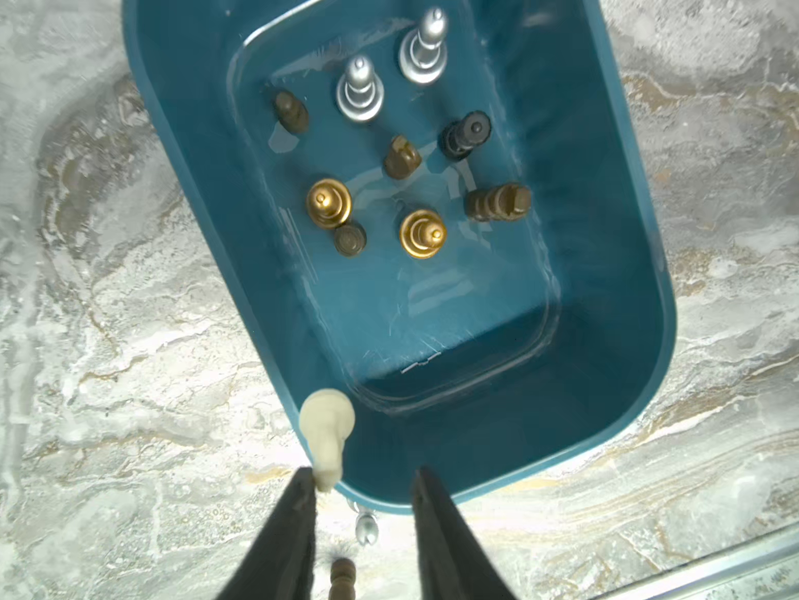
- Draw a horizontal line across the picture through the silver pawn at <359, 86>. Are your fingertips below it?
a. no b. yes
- b
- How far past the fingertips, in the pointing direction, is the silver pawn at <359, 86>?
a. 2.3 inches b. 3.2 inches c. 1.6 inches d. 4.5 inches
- d
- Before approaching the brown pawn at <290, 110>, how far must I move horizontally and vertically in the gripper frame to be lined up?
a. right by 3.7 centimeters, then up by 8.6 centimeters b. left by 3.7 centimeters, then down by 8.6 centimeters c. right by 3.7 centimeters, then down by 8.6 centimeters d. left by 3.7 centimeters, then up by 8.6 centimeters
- d
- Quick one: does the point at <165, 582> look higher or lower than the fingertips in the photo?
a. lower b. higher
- a
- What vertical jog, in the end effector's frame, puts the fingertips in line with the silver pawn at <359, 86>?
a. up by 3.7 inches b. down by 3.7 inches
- a
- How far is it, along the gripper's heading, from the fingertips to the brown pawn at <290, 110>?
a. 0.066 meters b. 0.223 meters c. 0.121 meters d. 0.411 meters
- c
